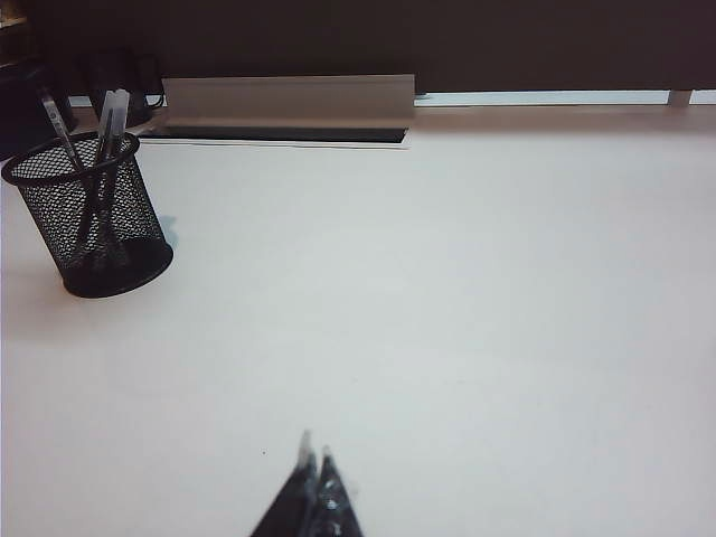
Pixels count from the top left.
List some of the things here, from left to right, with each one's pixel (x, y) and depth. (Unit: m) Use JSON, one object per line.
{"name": "pen", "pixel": [50, 107], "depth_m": 0.381}
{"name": "pen", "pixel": [84, 227], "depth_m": 0.355}
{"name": "black mesh pen holder", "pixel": [99, 225], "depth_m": 0.360}
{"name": "black mug", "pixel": [102, 72], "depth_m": 0.700}
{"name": "pen", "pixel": [110, 148], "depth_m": 0.379}

